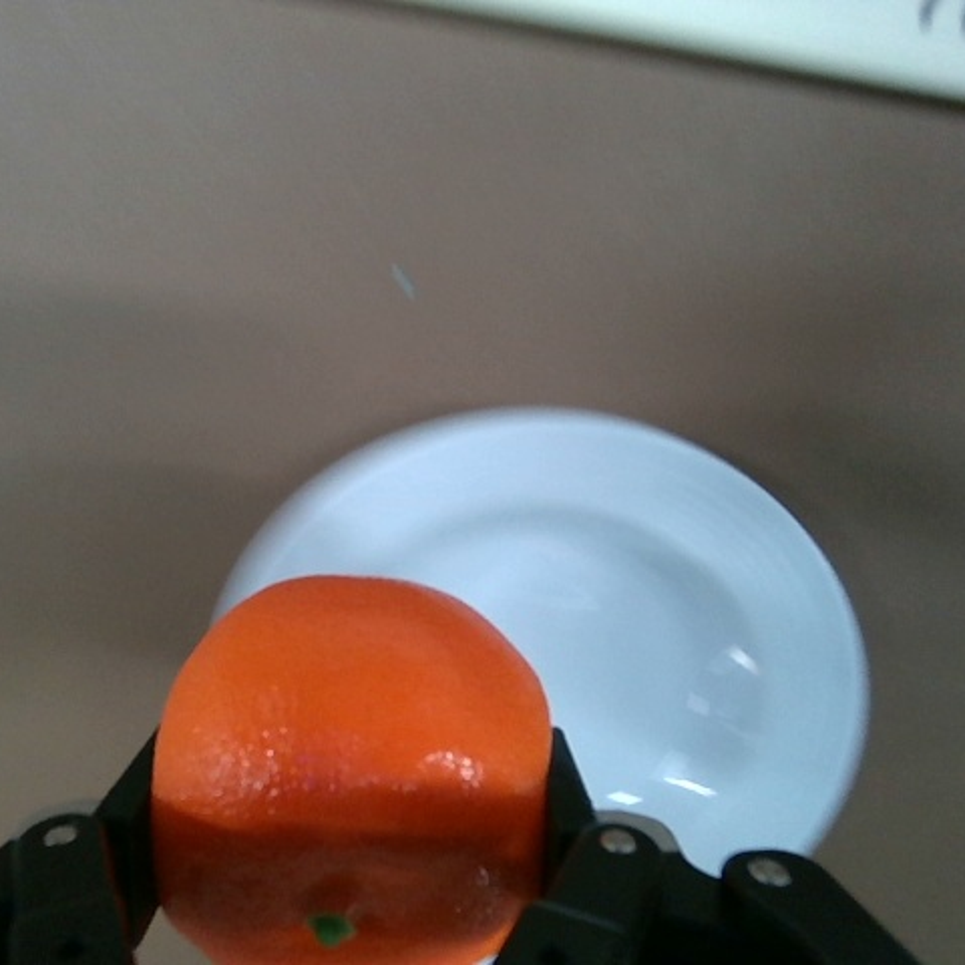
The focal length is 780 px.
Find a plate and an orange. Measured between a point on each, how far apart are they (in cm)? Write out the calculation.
Plate: pixel (678, 614), depth: about 26.9 cm
Orange: pixel (352, 748), depth: about 11.8 cm
Offset across the image: about 10.1 cm
Depth offset = 26.9 - 11.8 = 15.1 cm
Distance = sqrt(offset across the image^2 + depth offset^2) = sqrt(10.1^2 + 15.1^2) = 18.2 cm
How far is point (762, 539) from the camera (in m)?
0.251
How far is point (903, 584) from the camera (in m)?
0.272
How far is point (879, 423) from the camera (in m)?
0.256
